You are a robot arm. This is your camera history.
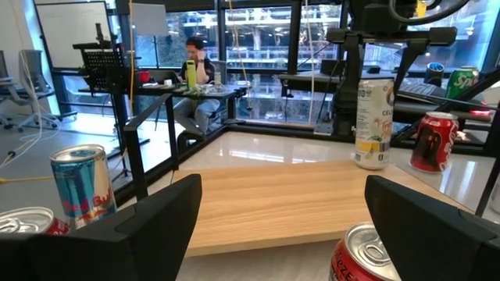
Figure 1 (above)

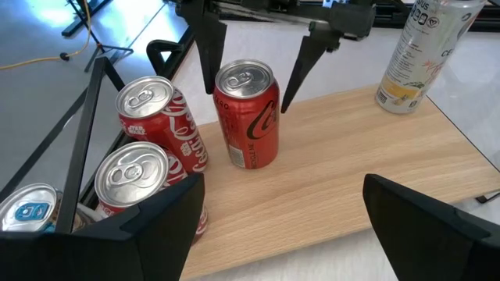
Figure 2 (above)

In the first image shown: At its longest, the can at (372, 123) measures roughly 15.1 centimeters.
